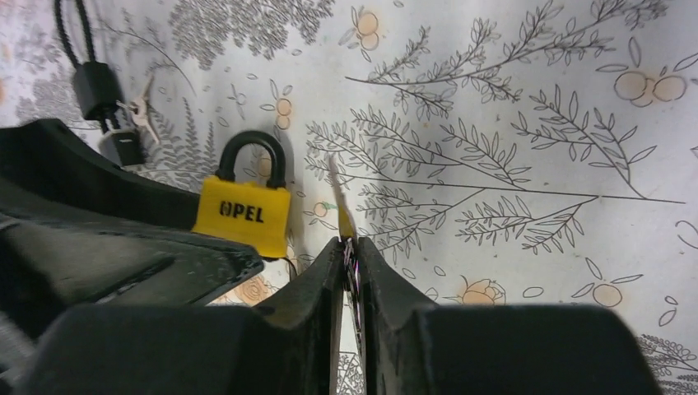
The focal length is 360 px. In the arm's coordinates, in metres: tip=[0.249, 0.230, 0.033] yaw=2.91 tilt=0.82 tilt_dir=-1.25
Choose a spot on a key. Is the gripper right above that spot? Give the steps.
Key: at (339, 202)
Going straight down, the gripper lands at: (382, 227)
Offset right in the picture ≈ -0.024 m
Offset up in the picture ≈ 0.011 m
Picture right, in the arm's axes = (cos(yaw), sin(yaw)) = (cos(2.91), sin(2.91)) = (-0.973, 0.230)
Picture up, in the arm's axes = (-sin(yaw), cos(yaw)) = (-0.230, -0.973)
Move = offset right × picture right + offset up × picture up = -0.024 × (-0.973, 0.230) + 0.011 × (-0.230, -0.973) = (0.021, -0.016) m
Goal = tip + move = (0.249, 0.230) + (0.021, -0.016) = (0.270, 0.214) m
Distance to move = √(0.021² + (-0.016)²) = 0.026 m
Lined up (within 0.02 m)? 0.026 ≥ 0.02, so no
